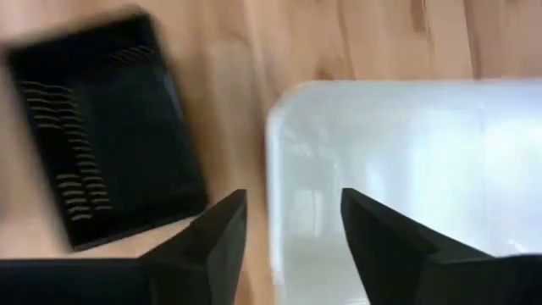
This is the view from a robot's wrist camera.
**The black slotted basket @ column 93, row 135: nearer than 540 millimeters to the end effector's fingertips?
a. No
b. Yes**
b. Yes

